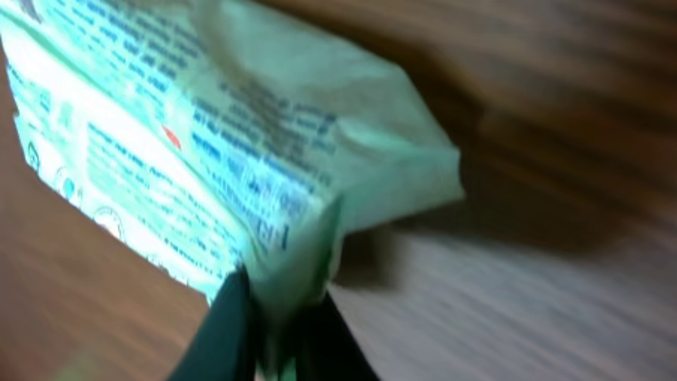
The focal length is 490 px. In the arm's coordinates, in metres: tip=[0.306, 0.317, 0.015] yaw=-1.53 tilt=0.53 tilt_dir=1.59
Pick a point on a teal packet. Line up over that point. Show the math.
Teal packet: at (235, 138)
Going straight down, the gripper lands at: (339, 236)
Gap right in the image: about -0.009 m
Gap up in the image: about 0.034 m
Image right, in the arm's axes = (cos(yaw), sin(yaw)) = (cos(-1.53), sin(-1.53)) = (0.041, -0.999)
Image up, in the arm's axes = (-sin(yaw), cos(yaw)) = (0.999, 0.041)
Move = gap right * image right + gap up * image up = -0.009 * (0.041, -0.999) + 0.034 * (0.999, 0.041) = (0.034, 0.010) m
Goal = tip + move = (0.306, 0.317) + (0.034, 0.010) = (0.340, 0.327) m
Length of the move = sqrt(0.034^2 + 0.010^2) = 0.035 m
Already lined up (within 0.02 m)? 0.035 >= 0.02, so no
